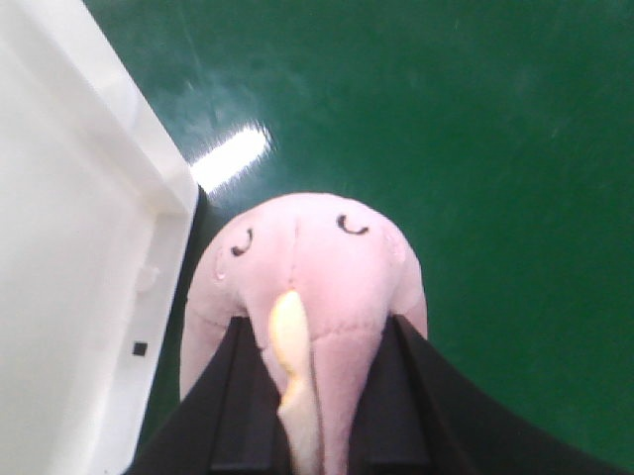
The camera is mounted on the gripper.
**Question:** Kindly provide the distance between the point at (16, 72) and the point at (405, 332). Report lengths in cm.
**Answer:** Approximately 13.2 centimetres

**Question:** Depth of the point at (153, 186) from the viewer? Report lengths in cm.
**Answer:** Approximately 23.2 centimetres

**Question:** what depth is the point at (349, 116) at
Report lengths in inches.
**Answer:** Approximately 11.8 inches

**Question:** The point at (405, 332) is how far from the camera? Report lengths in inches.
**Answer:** Approximately 4.0 inches

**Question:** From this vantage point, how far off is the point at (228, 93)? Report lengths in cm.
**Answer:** Approximately 31.5 centimetres

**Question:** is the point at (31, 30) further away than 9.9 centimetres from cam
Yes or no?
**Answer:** Yes

